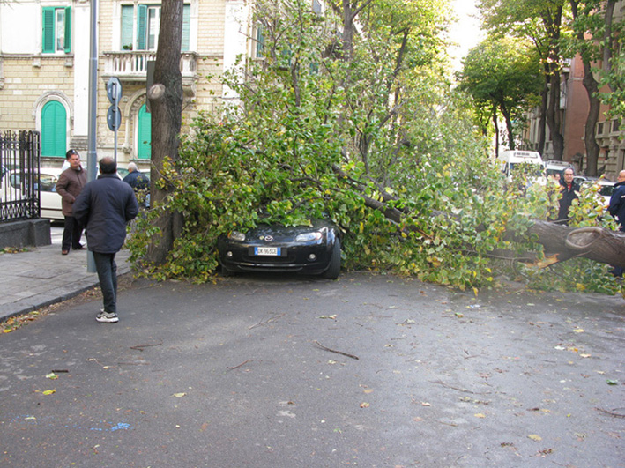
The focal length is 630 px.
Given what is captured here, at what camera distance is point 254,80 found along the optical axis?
11.0 meters

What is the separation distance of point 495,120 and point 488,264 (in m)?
41.6

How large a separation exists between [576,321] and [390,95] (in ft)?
28.6

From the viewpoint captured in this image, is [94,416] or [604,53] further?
[604,53]

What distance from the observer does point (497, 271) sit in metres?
9.66

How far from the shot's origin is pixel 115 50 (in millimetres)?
27625

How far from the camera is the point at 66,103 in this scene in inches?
1126

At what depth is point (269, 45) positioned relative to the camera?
10.8m

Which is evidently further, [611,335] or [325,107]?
[325,107]

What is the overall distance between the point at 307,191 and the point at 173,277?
2.45 metres

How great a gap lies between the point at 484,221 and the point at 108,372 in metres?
5.98

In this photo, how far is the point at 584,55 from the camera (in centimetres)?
2608

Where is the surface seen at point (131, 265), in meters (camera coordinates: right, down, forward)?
(-2.81, 0.49, 9.76)

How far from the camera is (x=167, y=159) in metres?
9.48

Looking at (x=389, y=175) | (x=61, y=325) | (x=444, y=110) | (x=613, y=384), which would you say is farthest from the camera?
(x=444, y=110)

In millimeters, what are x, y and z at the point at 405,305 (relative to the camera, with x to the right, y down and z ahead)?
(1189, 909, 8000)

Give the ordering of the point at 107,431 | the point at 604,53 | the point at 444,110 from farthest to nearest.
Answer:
the point at 604,53
the point at 444,110
the point at 107,431

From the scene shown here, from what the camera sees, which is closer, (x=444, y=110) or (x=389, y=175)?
(x=389, y=175)

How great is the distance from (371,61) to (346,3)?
264 inches

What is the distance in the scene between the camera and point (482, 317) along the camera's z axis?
7.50 metres

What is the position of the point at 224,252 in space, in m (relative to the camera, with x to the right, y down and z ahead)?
(-1.30, 0.27, 9.27)

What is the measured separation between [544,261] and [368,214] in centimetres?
280

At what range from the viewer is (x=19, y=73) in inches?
1137
